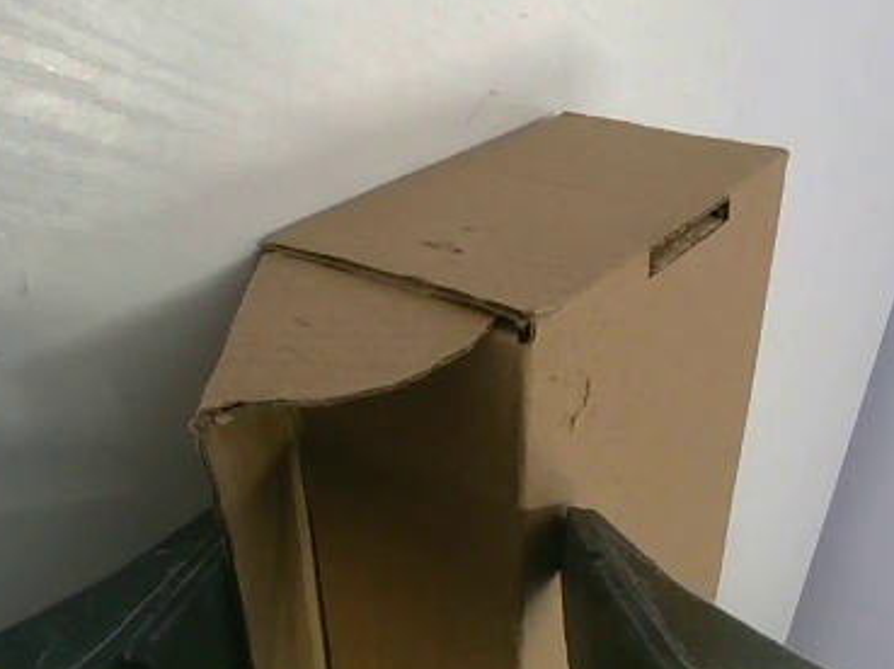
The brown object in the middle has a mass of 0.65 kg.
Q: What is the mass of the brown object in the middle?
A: Its mass is 0.65 kg.
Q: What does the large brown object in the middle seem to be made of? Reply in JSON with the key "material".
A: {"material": "cardboard"}
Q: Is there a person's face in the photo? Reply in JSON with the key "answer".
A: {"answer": "no"}
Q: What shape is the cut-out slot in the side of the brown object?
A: The slot is a long, narrow rectangle.
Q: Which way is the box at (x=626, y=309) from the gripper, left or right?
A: Right.
